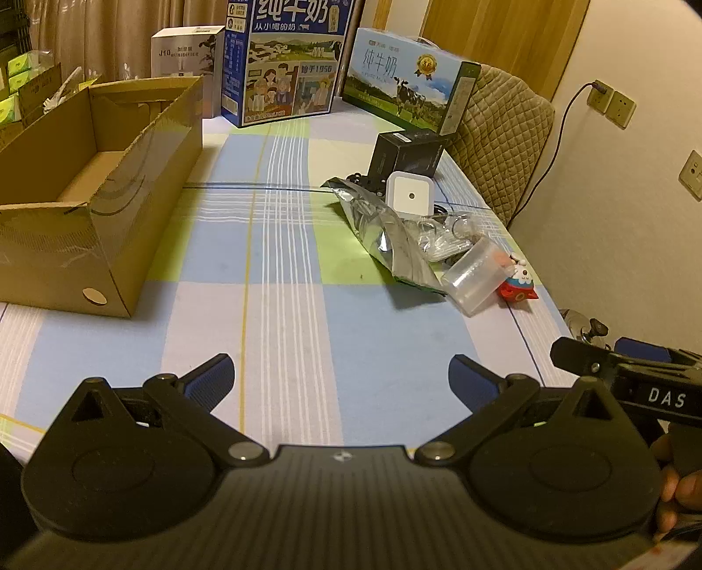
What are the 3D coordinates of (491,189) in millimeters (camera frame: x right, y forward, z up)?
(479, 954, 284)

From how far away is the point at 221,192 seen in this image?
1.330 feet

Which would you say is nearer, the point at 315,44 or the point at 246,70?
the point at 246,70

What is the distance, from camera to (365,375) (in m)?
0.27

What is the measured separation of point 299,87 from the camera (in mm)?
562

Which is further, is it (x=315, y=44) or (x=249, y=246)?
(x=315, y=44)

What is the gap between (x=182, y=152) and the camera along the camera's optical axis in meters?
0.36

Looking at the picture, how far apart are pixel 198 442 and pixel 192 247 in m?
0.31

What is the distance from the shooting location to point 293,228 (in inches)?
15.07

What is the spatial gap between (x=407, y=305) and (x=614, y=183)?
30.78 inches

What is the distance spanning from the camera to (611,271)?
66.3cm

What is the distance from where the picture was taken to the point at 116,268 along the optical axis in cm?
21.6

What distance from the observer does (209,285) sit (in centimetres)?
30.1

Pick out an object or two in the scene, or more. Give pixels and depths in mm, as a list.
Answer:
- open cardboard box (101, 184): 176 mm

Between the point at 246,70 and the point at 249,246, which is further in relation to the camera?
the point at 246,70

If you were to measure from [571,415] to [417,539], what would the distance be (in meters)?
0.05

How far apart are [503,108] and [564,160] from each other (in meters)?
0.26

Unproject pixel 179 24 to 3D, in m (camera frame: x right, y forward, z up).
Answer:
(-0.771, 1.041, 1.187)
